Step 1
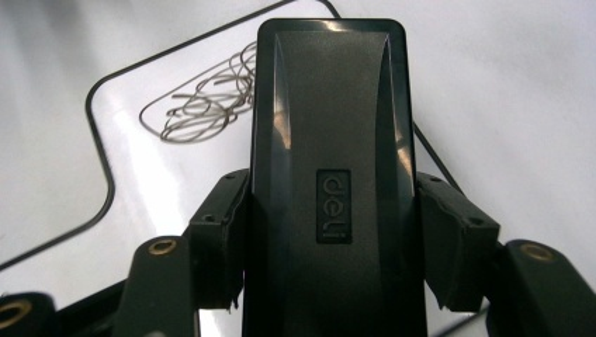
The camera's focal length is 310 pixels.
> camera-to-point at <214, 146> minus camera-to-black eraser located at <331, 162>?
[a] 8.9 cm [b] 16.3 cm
a
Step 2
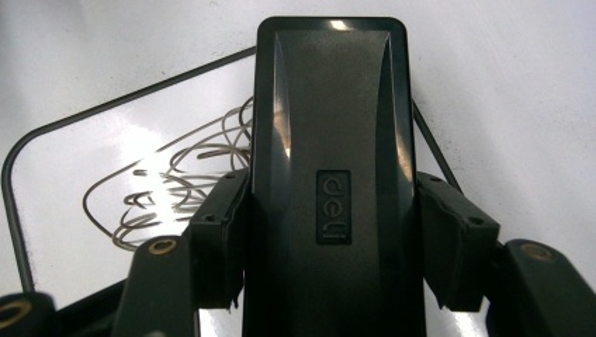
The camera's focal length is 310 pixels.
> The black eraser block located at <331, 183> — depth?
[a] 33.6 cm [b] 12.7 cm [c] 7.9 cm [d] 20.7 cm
c
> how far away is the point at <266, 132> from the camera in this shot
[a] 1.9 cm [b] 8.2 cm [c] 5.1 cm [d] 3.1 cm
b
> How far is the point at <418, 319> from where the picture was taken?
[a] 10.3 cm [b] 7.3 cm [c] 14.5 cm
b
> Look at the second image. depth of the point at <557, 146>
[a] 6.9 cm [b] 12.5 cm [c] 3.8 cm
b
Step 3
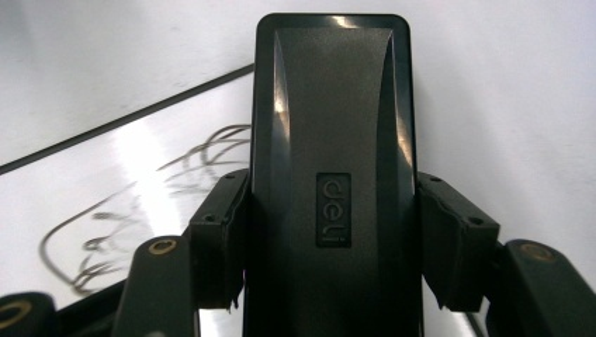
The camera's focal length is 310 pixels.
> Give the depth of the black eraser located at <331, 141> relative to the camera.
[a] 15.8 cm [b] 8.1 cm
b
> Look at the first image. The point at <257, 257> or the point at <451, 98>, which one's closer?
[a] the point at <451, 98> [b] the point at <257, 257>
b
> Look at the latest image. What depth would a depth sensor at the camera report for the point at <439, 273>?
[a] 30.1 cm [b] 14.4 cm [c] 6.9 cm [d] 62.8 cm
c
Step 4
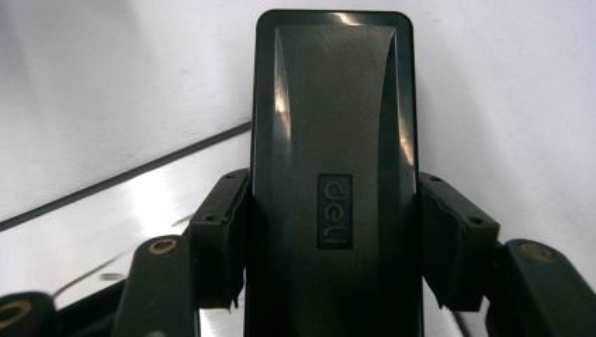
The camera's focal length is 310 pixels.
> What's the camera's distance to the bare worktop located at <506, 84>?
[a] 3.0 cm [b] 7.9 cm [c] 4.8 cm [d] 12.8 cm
d
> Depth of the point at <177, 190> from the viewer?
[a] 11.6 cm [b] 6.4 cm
a
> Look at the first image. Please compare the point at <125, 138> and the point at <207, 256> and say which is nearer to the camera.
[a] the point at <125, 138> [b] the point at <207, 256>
b
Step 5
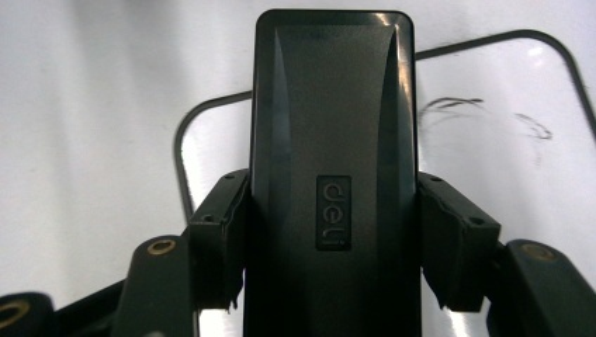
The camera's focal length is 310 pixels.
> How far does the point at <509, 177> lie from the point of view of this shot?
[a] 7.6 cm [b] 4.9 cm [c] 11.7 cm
c
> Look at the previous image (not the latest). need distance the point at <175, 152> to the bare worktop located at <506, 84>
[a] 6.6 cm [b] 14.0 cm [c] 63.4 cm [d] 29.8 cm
b
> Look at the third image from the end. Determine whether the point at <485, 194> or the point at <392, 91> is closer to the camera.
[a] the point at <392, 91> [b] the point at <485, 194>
a
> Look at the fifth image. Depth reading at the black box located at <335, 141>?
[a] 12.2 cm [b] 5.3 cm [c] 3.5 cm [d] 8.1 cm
d
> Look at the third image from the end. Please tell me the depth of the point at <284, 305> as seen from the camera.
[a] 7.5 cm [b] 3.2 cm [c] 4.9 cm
a
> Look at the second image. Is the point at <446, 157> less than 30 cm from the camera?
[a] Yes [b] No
a
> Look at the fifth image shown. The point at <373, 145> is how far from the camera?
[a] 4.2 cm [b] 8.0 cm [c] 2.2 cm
b
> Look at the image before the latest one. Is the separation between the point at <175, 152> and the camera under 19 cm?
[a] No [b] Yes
b
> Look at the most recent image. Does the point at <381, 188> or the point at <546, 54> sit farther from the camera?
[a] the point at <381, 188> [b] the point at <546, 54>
b
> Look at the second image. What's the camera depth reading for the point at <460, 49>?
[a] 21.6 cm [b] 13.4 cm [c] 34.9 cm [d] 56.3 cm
b
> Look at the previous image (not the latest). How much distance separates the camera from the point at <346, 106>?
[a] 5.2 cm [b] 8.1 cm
b
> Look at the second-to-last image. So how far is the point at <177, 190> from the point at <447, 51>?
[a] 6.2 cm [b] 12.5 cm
b
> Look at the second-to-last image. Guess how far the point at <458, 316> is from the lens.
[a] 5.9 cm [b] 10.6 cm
b
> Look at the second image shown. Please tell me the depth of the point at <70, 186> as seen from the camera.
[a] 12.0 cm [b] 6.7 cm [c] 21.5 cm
a
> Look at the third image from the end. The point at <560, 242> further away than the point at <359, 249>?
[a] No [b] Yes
b
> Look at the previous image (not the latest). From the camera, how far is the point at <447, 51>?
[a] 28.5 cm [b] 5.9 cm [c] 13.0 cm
c
